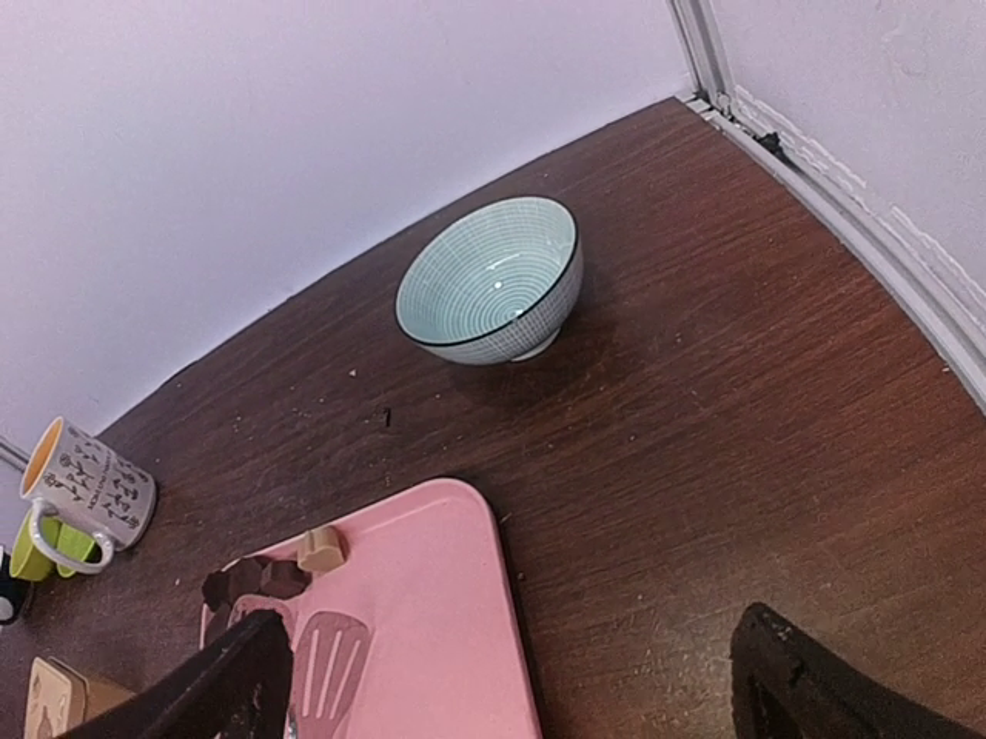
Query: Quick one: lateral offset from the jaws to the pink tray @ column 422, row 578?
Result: 41 mm left
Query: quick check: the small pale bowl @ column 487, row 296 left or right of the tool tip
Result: left
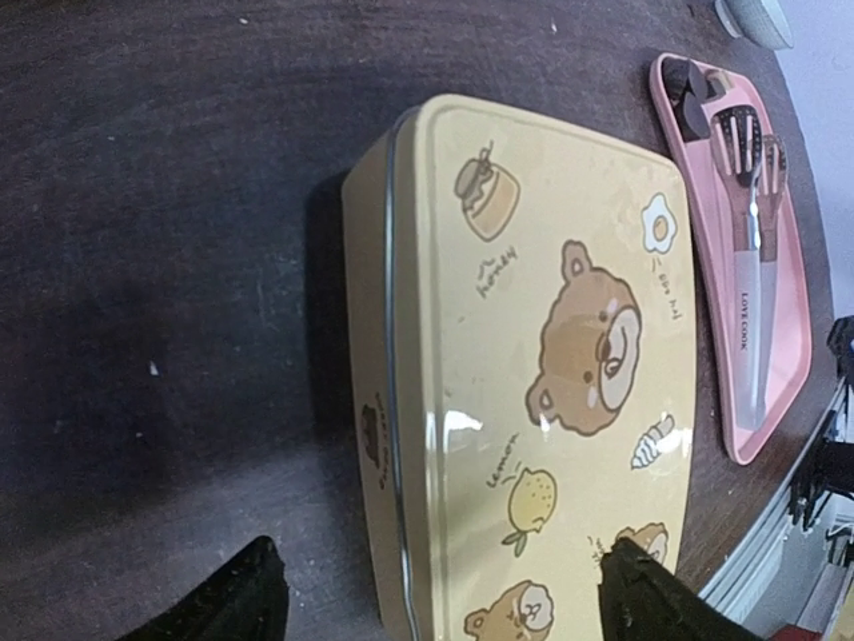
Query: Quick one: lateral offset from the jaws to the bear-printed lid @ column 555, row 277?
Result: 30 mm right
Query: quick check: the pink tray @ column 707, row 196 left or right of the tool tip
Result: right
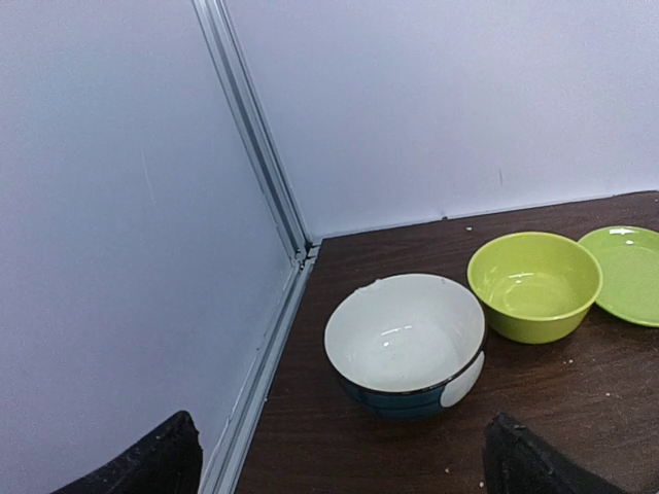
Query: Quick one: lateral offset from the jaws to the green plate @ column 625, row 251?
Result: 303 mm right
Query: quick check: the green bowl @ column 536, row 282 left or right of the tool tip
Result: right
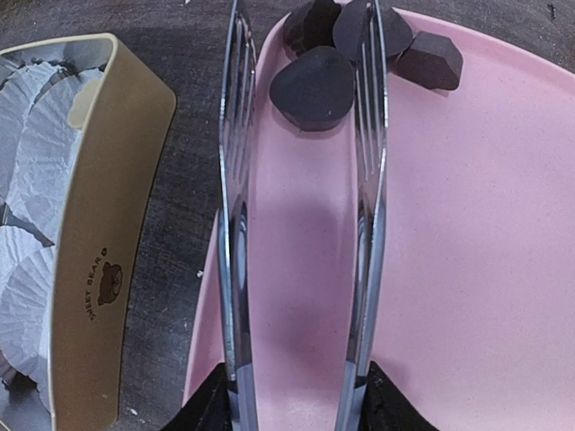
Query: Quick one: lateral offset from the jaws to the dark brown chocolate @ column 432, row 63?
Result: 54 mm right
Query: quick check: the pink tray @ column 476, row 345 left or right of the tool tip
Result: right
